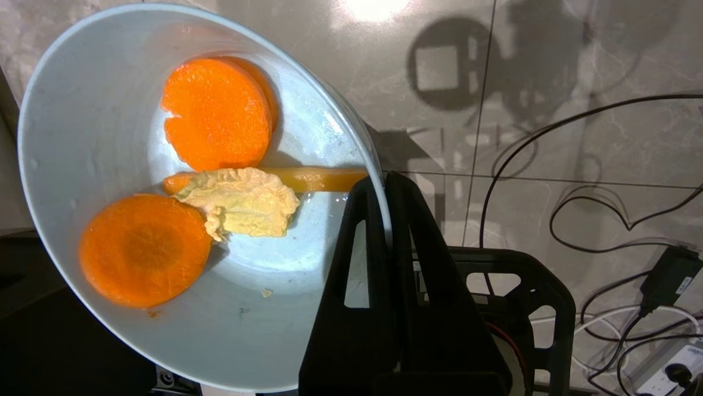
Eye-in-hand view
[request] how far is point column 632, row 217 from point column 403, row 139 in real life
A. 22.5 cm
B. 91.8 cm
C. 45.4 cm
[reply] C
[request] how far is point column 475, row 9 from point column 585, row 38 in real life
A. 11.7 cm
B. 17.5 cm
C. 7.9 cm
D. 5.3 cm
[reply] B
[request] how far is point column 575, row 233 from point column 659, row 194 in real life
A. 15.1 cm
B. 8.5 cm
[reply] A
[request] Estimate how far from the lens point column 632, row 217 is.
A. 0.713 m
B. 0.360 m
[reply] A
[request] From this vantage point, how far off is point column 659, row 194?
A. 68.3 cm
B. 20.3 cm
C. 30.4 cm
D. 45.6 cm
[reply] A
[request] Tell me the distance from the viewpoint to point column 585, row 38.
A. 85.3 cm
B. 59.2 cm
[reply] B
